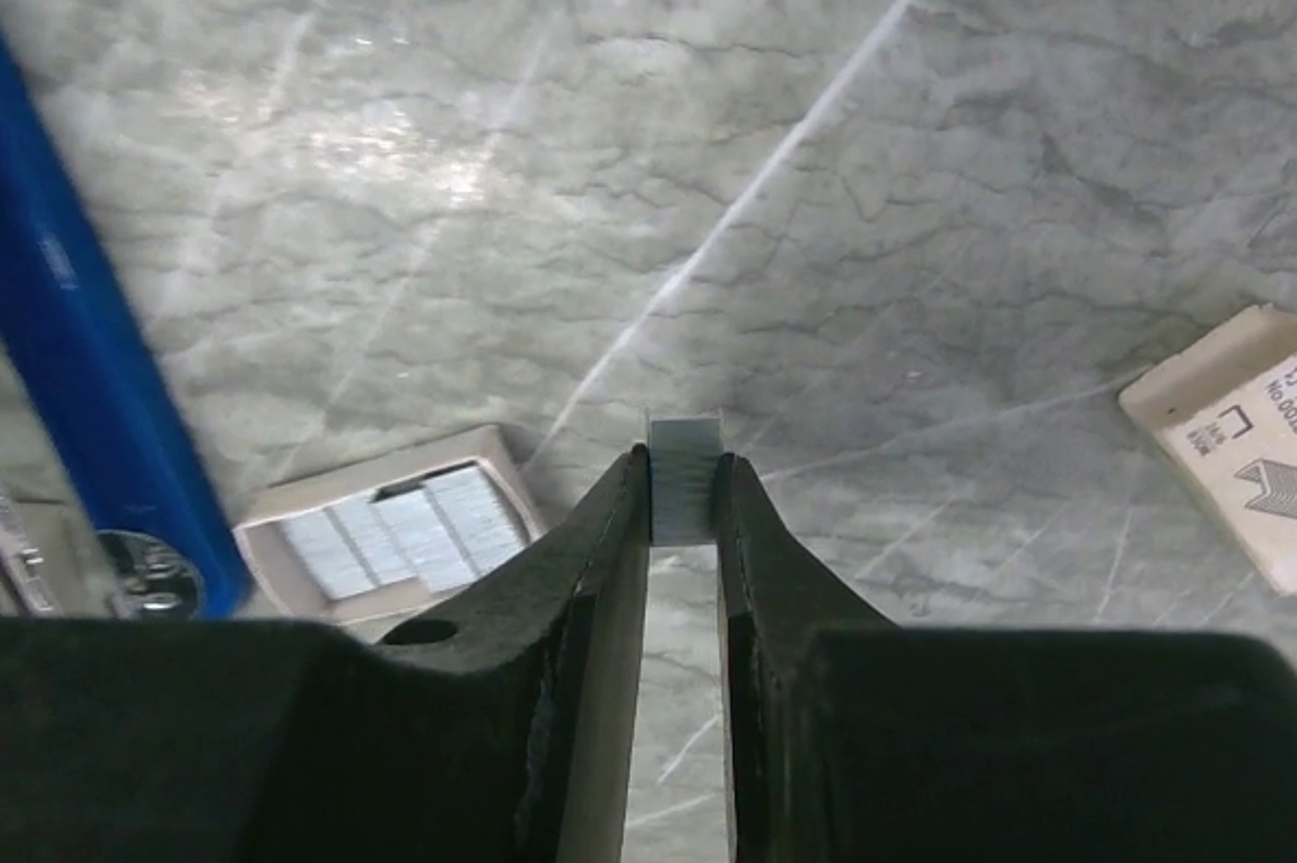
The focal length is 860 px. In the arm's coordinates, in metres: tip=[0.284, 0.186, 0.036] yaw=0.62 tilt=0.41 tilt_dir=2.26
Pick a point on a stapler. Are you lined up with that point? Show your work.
Stapler: pixel (88, 395)
Where the gripper would land: (682, 474)
Gap right in the image ≈ -0.117 m
Gap up in the image ≈ 0.005 m
Image right, in the arm's axes = (cos(yaw), sin(yaw)) = (cos(0.62), sin(0.62)) = (0.814, 0.581)
Image up, in the arm's axes = (-sin(yaw), cos(yaw)) = (-0.581, 0.814)
Move = gap right × image right + gap up × image up = -0.117 × (0.814, 0.581) + 0.005 × (-0.581, 0.814) = (-0.098, -0.064) m
New position = tip + move = (0.284, 0.186) + (-0.098, -0.064) = (0.186, 0.122) m
Distance to move = √((-0.098)² + (-0.064)²) = 0.117 m
Lined up (within 0.02 m)? 0.117 ≥ 0.02, so no
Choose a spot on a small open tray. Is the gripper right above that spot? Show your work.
Small open tray: pixel (506, 467)
Where the gripper would land: (682, 474)
Gap right in the image ≈ -0.037 m
Gap up in the image ≈ -0.010 m
Image right, in the arm's axes = (cos(yaw), sin(yaw)) = (cos(0.62), sin(0.62)) = (0.814, 0.581)
Image up, in the arm's axes = (-sin(yaw), cos(yaw)) = (-0.581, 0.814)
Move = gap right × image right + gap up × image up = -0.037 × (0.814, 0.581) + (-0.010) × (-0.581, 0.814) = (-0.024, -0.030) m
New position = tip + move = (0.284, 0.186) + (-0.024, -0.030) = (0.260, 0.156) m
Distance to move = √((-0.024)² + (-0.030)²) = 0.038 m
Lined up (within 0.02 m)? 0.038 ≥ 0.02, so no
